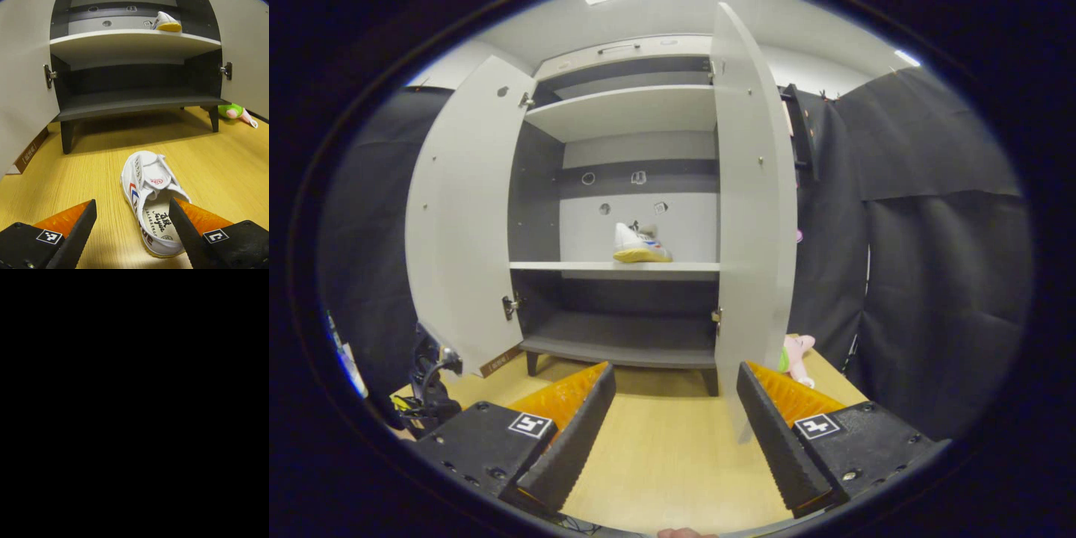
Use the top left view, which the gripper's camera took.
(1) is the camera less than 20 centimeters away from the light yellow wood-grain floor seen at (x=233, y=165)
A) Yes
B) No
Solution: B)
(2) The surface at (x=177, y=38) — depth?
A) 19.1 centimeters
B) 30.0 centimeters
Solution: B)
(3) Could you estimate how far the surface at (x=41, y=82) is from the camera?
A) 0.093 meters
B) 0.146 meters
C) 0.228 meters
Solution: C)
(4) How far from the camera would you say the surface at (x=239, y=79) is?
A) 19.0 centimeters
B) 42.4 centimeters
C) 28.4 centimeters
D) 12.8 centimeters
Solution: C)
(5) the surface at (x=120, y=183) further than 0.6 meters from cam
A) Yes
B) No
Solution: B)
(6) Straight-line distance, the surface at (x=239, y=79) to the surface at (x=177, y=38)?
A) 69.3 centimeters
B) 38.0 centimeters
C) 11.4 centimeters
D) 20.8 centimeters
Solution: D)
